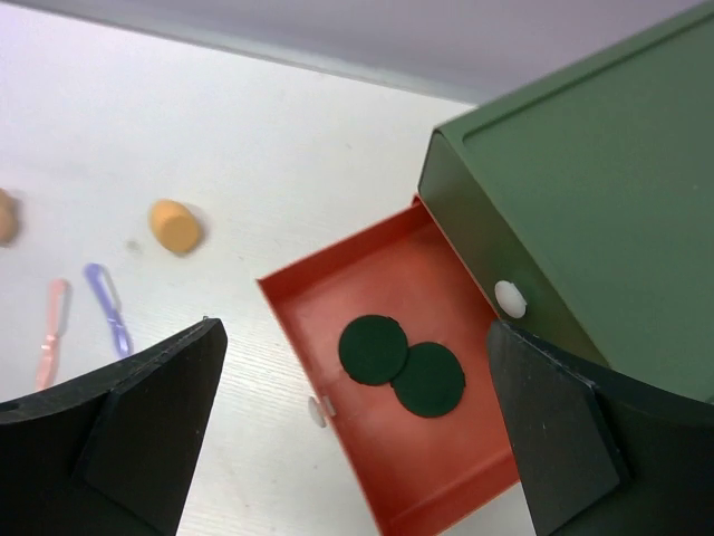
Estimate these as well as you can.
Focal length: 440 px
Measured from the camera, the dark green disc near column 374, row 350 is 0.326 m away.
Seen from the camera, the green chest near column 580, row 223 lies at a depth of 0.212 m.
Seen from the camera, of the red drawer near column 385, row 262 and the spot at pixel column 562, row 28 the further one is the spot at pixel column 562, row 28.
